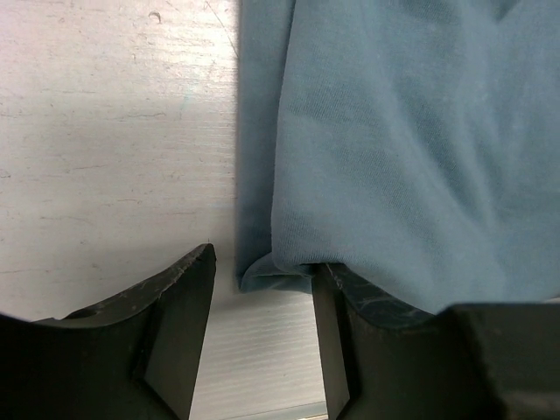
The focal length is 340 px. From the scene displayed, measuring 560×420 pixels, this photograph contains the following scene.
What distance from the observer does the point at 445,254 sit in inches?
6.32

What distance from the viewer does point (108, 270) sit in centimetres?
14.3

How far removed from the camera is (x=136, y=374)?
70 mm

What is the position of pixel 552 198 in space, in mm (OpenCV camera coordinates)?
(141, -8, 171)

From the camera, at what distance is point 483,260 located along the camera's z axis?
0.171 meters

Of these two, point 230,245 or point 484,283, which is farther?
point 484,283

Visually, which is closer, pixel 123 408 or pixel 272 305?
pixel 123 408

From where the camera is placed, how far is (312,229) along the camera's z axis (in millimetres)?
133

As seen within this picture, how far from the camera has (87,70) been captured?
0.121 metres

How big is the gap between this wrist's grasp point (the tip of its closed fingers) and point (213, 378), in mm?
73

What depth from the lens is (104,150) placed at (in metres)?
0.130

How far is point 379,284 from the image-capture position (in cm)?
14.9

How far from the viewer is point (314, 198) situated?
0.440 feet

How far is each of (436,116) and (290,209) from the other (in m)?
0.074

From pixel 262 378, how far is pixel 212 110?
0.442ft

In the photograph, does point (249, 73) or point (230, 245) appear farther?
point (230, 245)

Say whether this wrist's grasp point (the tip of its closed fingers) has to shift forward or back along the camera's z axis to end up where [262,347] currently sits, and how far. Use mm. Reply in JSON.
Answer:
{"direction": "forward", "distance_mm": 23}

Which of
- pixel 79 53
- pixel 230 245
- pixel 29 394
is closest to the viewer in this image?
pixel 29 394

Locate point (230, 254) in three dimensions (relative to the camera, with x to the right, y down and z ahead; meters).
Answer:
(-0.019, 0.018, 0.154)

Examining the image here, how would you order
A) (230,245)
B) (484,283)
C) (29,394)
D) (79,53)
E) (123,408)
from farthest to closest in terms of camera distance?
(484,283)
(230,245)
(79,53)
(123,408)
(29,394)

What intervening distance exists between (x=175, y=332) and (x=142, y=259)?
0.193 feet

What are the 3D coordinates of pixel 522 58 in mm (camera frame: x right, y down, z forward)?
(108, -67, 148)

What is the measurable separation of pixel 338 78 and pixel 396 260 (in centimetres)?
8.1

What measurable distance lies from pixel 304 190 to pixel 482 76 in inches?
3.65

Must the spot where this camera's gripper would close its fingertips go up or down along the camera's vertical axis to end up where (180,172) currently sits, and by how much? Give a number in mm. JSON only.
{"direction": "up", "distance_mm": 33}

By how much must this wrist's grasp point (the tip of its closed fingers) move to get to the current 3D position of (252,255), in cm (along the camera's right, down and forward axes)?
(-0.4, 0.2, 0.5)

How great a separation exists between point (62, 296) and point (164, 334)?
0.269ft
